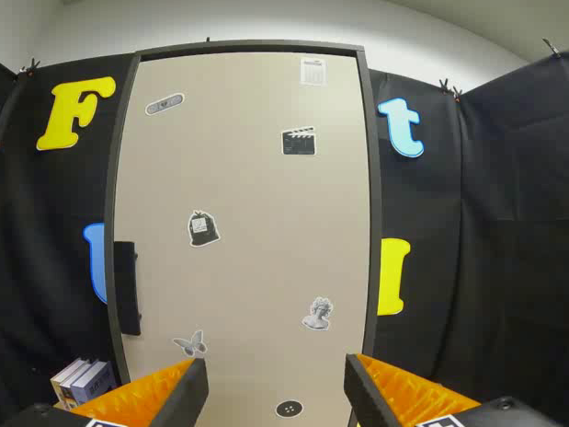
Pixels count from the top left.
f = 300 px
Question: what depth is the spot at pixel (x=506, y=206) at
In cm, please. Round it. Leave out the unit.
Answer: 86

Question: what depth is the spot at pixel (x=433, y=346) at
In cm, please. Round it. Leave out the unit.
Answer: 100

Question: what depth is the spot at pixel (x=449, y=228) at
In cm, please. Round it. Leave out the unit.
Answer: 104

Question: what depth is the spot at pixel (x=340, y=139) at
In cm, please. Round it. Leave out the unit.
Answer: 40

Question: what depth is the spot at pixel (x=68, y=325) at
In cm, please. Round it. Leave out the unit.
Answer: 71

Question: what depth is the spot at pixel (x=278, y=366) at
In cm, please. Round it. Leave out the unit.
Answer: 37

